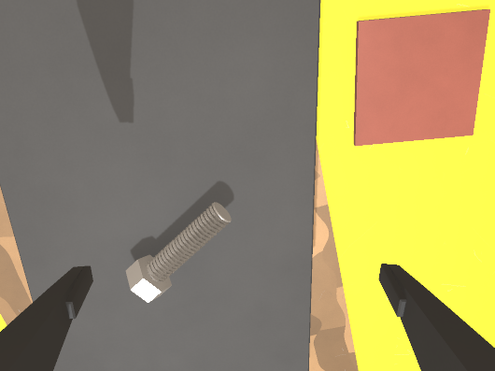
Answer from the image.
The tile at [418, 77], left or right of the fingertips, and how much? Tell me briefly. From here, 122mm right.
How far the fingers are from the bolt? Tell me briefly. Estimated at 65mm.
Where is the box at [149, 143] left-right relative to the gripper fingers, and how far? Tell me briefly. From here, 38mm left.
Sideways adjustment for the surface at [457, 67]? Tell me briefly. Estimate: 146mm right.
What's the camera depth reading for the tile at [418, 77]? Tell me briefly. Looks like 270mm.
